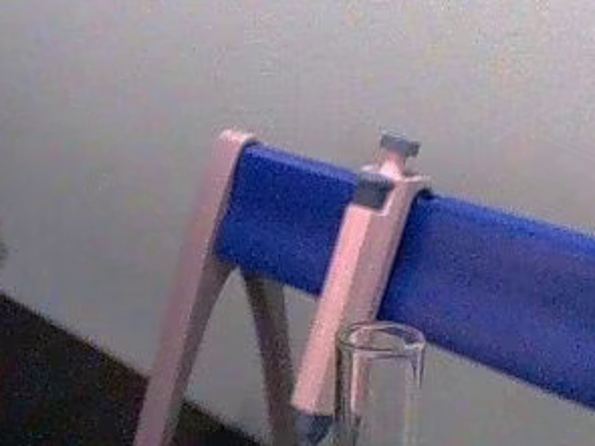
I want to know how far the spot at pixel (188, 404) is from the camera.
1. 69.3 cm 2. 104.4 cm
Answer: 1. 69.3 cm
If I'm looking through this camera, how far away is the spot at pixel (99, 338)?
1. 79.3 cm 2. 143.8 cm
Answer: 1. 79.3 cm
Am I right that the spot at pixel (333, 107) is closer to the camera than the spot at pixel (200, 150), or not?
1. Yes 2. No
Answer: 1. Yes
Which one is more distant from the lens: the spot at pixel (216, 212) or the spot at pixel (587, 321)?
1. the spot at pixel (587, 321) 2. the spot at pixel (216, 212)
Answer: 2. the spot at pixel (216, 212)
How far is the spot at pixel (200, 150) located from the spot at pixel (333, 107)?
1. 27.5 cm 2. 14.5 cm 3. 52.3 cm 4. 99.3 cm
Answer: 2. 14.5 cm
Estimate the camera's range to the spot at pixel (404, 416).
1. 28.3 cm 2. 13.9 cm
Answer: 2. 13.9 cm
